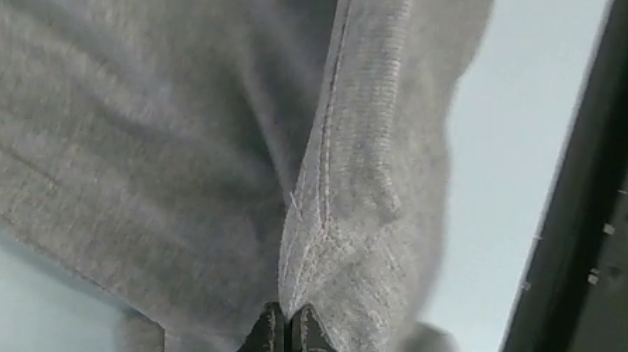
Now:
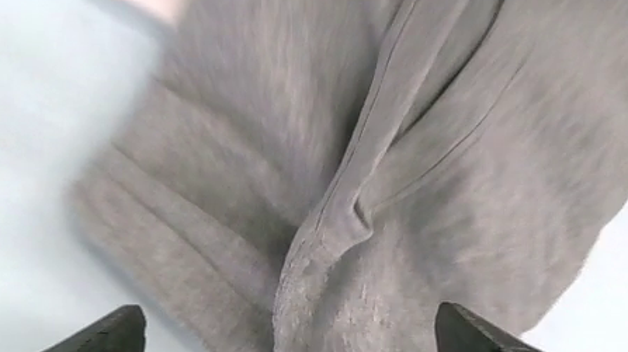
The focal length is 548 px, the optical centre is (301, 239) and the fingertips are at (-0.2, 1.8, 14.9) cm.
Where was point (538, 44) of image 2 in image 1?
out of view
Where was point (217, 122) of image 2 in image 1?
[18, 17]
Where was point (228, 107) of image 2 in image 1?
out of view
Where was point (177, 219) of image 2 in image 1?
[0, 135]
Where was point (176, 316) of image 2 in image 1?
[23, 240]
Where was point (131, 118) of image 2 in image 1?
out of view
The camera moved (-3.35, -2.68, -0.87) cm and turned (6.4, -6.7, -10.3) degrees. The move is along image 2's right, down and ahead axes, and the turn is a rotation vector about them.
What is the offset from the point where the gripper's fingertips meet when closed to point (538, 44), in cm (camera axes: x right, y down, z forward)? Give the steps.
In image 1: out of view, so can't triangulate
Depth by eye ≈ 21.8 cm
Right of the camera = (x − centre x) × depth ÷ focal length = (538 − 301) × 21.8 ÷ 548 = 9.4 cm
Down from the camera = (y − centre y) × depth ÷ focal length = (44 − 239) × 21.8 ÷ 548 = -7.8 cm
From the fingertips = (right, down, depth) − fingertips = (9.4, -7.8, 21.8) − (-0.2, 1.8, 14.9) = (9.6, -9.6, 6.9) cm
Is that point where the fingertips would close? no
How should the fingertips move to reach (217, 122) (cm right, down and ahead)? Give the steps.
In image 1: (18, 17)
Lens distortion: small
Corrected for the turn = (18, 17) rotated by (-6.4, 6.7, 10.3) degrees = (138, 57)
Parallax in x = 138 − 217 = -79 px
Pixels from centre = 138 − 301 = -163 px
Depth = (focal length × move right − pixels from centre × move ahead) ÷ parallax = (548 × (-3.35) − (-163) × (-0.87)) ÷ (-79) = (-1835.8 − 141.81) ÷ (-79) = -1977.61 ÷ (-79) = 25.0 cm
Right of the camera = (x − centre x) × depth ÷ focal length = (217 − 301) × 25.0 ÷ 548 = -3.8 cm
Down from the camera = (y − centre y) × depth ÷ focal length = (122 − 239) × 25.0 ÷ 548 = -5.3 cm
From the fingertips = (right, down, depth) − fingertips = (-3.8, -5.3, 25.0) − (-0.2, 1.8, 14.9) = (-3.6, -7.1, 10.1) cm
Is that point where the fingertips would close? no
